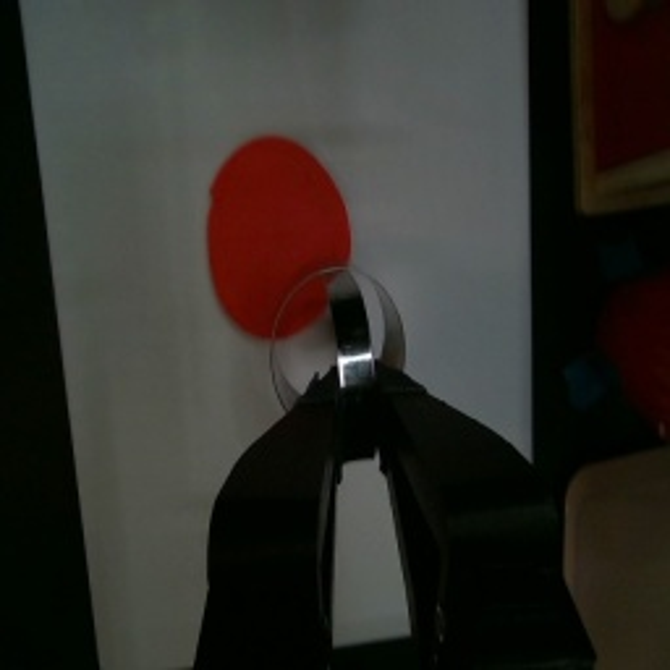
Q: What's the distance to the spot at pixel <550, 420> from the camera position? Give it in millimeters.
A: 258 millimeters
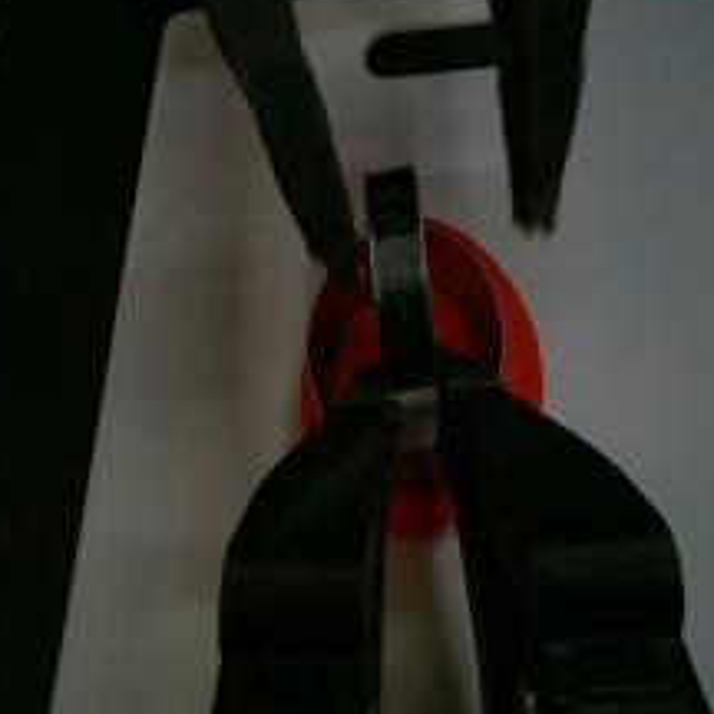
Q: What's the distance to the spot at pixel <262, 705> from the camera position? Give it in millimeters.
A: 68 millimeters
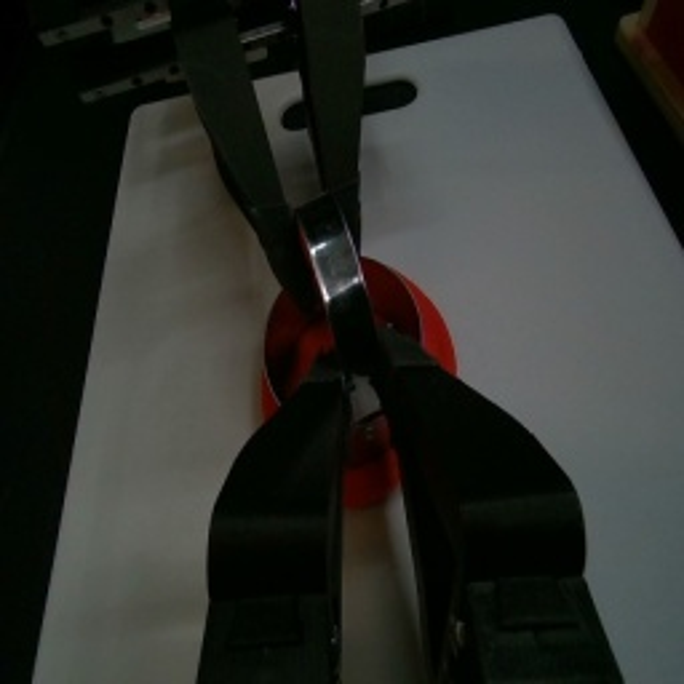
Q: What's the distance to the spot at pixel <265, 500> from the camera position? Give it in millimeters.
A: 76 millimeters
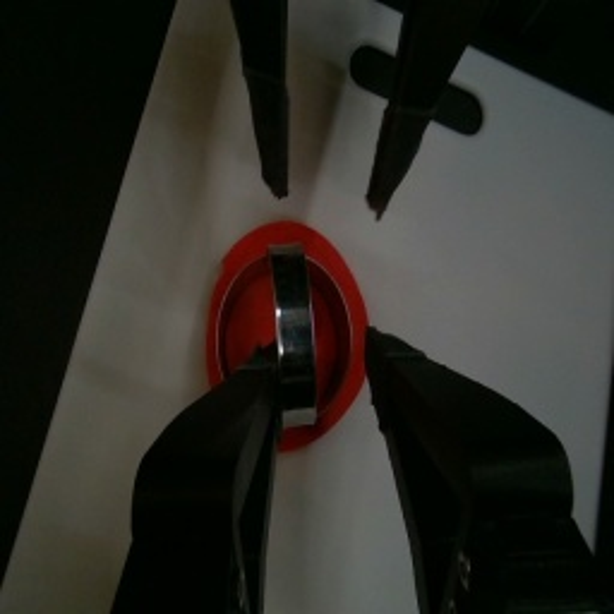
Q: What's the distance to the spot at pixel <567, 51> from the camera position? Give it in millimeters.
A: 232 millimeters
